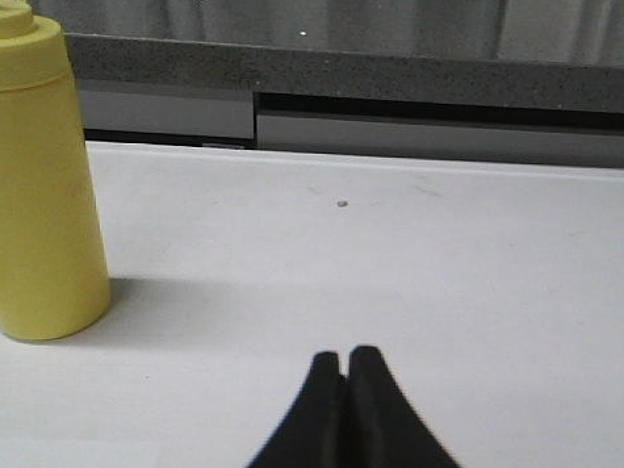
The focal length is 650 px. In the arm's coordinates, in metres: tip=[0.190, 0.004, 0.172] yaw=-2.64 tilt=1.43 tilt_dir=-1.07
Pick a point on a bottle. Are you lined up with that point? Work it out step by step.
Bottle: at (0, 72)
Where the gripper would land if lowered vertically: below the image
Gap right in the image ≈ -0.154 m
Gap up in the image ≈ 0.193 m
Image right, in the arm's axes = (cos(yaw), sin(yaw)) = (cos(-2.64), sin(-2.64)) = (-0.877, -0.481)
Image up, in the arm's axes = (-sin(yaw), cos(yaw)) = (0.481, -0.877)
Move = gap right × image right + gap up × image up = -0.154 × (-0.877, -0.481) + 0.193 × (0.481, -0.877) = (0.228, -0.095) m
Goal = tip + move = (0.190, 0.004) + (0.228, -0.095) = (0.418, -0.091) m
Length of the move = √(0.228² + (-0.095)²) = 0.247 m
Lined up (within 0.02 m)? 0.247 ≥ 0.02, so no
